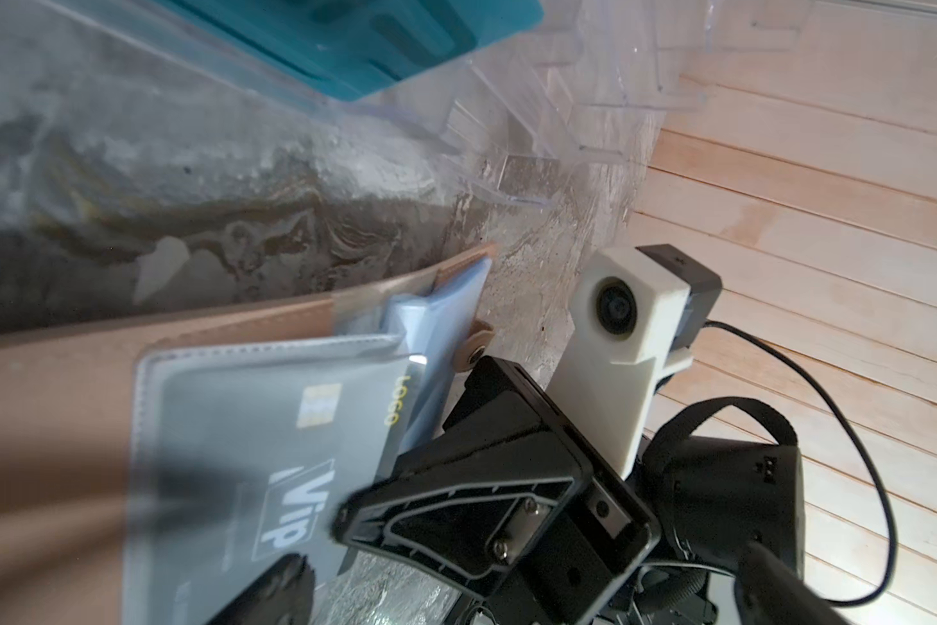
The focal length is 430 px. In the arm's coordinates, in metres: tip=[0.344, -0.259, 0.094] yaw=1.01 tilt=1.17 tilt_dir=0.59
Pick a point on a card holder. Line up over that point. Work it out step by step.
Card holder: pixel (17, 428)
Spot straight below the gripper: (298, 445)
Gap right in the image ≈ -0.026 m
Gap up in the image ≈ 0.046 m
Image right, in the arm's axes = (cos(yaw), sin(yaw)) = (cos(1.01), sin(1.01)) = (0.532, 0.847)
Image up, in the arm's axes = (-sin(yaw), cos(yaw)) = (-0.847, 0.532)
Move = gap right × image right + gap up × image up = -0.026 × (0.532, 0.847) + 0.046 × (-0.847, 0.532) = (-0.053, 0.002) m
Goal = tip + move = (0.344, -0.259) + (-0.053, 0.002) = (0.291, -0.257) m
Length of the move = √((-0.053)² + 0.002²) = 0.053 m
Lined up already (within 0.02 m)? 0.053 ≥ 0.02, so no
